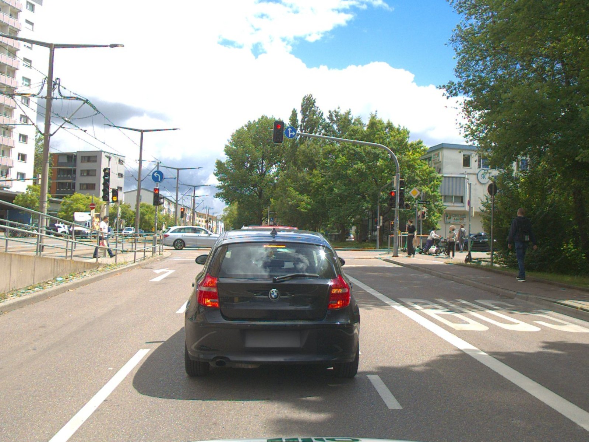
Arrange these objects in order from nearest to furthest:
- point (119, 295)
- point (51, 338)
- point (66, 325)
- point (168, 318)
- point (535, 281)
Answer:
point (51, 338), point (66, 325), point (168, 318), point (119, 295), point (535, 281)

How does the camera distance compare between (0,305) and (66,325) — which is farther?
(0,305)

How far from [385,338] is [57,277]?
8673 millimetres

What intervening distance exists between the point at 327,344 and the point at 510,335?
4.36 m

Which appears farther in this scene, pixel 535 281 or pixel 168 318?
pixel 535 281

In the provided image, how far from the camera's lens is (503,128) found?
1508cm

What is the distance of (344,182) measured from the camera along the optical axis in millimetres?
57759

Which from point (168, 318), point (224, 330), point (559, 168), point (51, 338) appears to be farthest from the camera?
point (559, 168)

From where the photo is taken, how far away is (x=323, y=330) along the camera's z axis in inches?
210

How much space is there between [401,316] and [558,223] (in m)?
12.4

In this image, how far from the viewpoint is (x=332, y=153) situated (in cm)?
6157

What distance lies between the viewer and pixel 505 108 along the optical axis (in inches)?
634

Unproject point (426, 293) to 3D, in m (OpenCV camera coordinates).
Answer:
(3.05, 1.59, 13.88)

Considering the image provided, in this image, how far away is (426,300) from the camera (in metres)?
12.4

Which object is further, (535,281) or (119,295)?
(535,281)

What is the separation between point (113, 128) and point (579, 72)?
42.9 meters

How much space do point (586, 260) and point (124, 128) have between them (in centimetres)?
4159

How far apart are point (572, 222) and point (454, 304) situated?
14.3m

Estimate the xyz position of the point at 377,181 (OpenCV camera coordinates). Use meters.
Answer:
(8.39, -3.81, 59.90)

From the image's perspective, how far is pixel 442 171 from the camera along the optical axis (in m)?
63.4

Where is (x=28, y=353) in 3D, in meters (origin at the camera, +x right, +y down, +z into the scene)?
(-3.03, 1.44, 6.73)

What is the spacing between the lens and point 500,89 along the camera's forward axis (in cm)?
1638

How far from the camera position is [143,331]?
8154 millimetres
